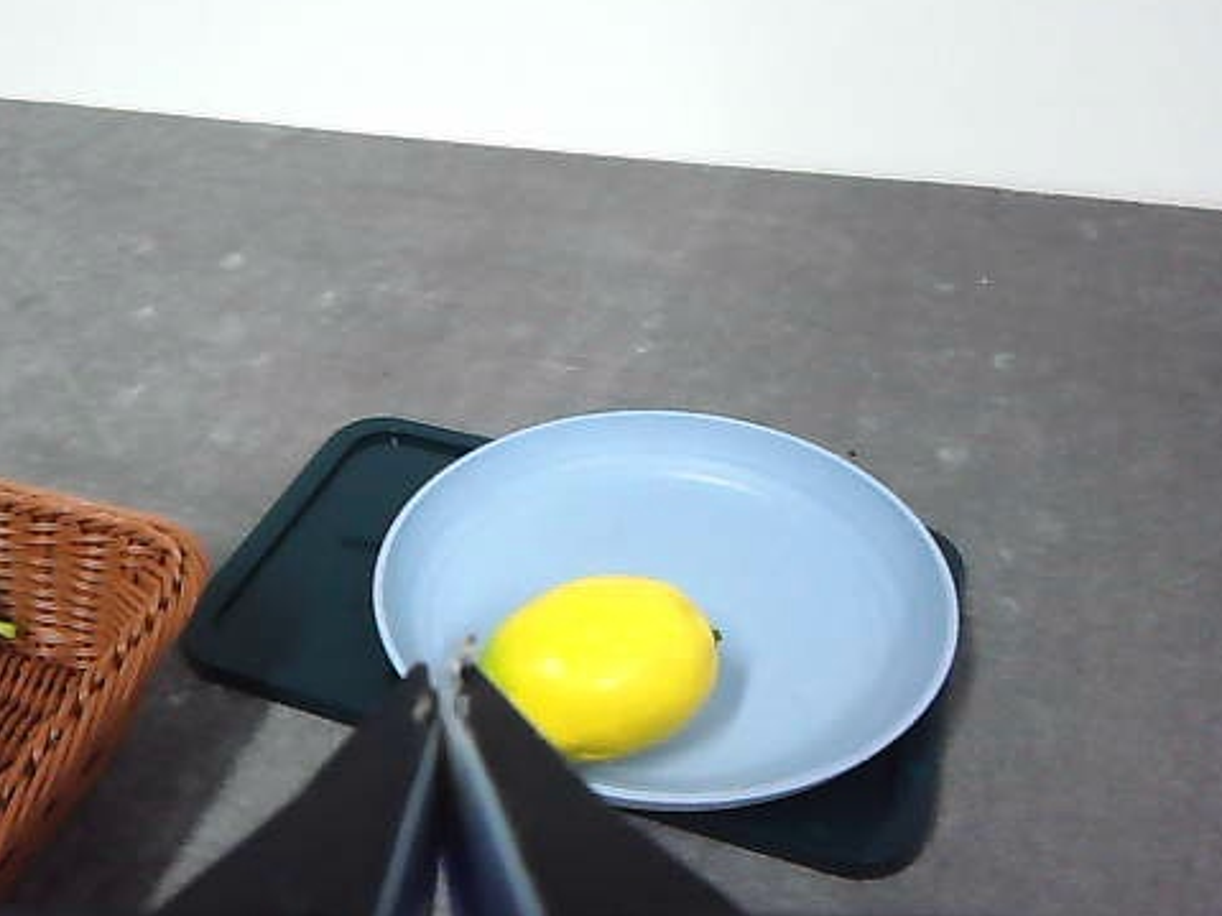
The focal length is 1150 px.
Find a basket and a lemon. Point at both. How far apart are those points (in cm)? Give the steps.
Basket: at (65, 567), depth ~ 40.7 cm
Lemon: at (603, 664), depth ~ 33.9 cm
Difference across the image ~ 18.2 cm
Depth difference = 40.7 - 33.9 = 6.8 cm
Straight-line distance = sqrt(difference across the image**2 + depth difference**2) = sqrt(18.2**2 + 6.8**2) = 19.4 cm
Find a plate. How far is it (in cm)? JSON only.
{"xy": [832, 526], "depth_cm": 43.2}
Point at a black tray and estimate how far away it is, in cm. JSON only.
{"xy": [309, 552], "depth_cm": 46.4}
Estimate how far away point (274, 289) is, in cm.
65.0
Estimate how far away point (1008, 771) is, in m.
0.364
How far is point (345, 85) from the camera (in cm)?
81.4
